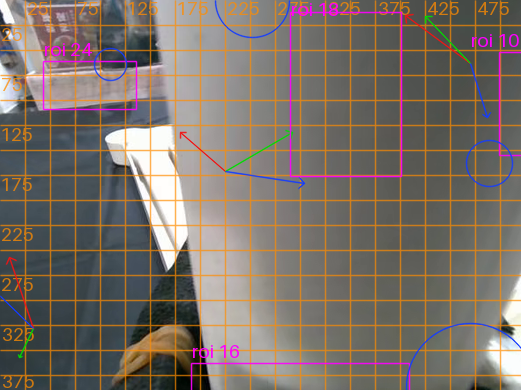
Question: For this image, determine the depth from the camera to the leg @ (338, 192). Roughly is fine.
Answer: ~5 cm

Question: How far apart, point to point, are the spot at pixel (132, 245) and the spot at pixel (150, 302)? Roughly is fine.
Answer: ~30 cm

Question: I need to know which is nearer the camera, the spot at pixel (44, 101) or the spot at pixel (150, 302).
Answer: the spot at pixel (150, 302)

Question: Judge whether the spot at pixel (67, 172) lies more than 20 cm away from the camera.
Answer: yes

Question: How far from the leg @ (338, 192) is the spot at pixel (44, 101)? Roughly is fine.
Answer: ~130 cm

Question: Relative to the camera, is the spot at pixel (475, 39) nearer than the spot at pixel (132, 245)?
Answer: yes

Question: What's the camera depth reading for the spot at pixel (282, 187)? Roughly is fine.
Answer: ~5 cm

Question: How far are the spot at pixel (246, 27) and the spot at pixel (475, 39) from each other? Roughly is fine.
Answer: ~3 cm

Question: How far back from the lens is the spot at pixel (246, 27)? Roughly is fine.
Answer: ~4 cm

